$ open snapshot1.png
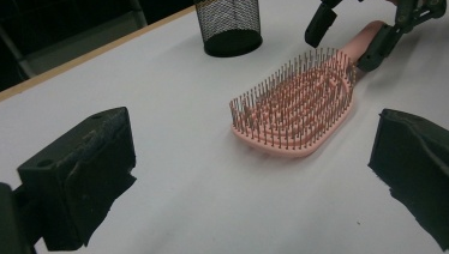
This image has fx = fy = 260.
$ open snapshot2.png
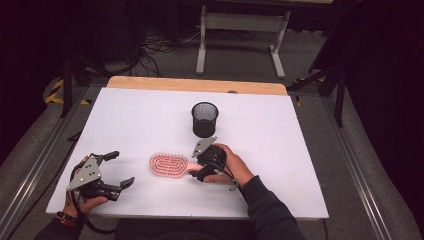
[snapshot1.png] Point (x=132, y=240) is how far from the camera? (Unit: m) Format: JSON {"estimate_m": 0.163}
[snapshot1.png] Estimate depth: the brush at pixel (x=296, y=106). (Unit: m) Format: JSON {"estimate_m": 0.213}
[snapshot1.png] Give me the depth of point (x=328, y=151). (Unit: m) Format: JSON {"estimate_m": 0.192}
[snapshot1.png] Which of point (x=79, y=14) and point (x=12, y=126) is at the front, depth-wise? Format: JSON {"estimate": "point (x=12, y=126)"}
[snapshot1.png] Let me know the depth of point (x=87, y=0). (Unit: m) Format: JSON {"estimate_m": 1.567}
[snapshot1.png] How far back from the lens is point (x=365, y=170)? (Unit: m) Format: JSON {"estimate_m": 0.172}
